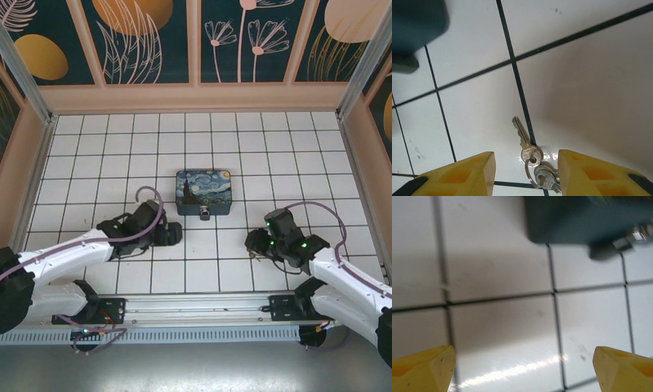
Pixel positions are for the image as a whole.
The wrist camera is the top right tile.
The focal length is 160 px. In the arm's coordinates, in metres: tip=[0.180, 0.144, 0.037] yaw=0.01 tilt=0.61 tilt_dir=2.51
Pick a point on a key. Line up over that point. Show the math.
Key: pixel (523, 140)
Spot straight below the gripper: (545, 142)
Error right in the picture ≈ -0.018 m
Error up in the picture ≈ -0.002 m
Picture right, in the arm's axes = (cos(yaw), sin(yaw)) = (cos(0.01), sin(0.01)) = (1.000, 0.010)
Picture up, in the arm's axes = (-sin(yaw), cos(yaw)) = (-0.010, 1.000)
Move = error right × picture right + error up × picture up = -0.018 × (1.000, 0.010) + (-0.002) × (-0.010, 1.000) = (-0.018, -0.002) m
New position = tip + move = (0.180, 0.144) + (-0.018, -0.002) = (0.162, 0.142) m
Length of the move = √((-0.018)² + (-0.002)²) = 0.018 m
Lined up already (within 0.02 m)? 0.018 < 0.02, so yes
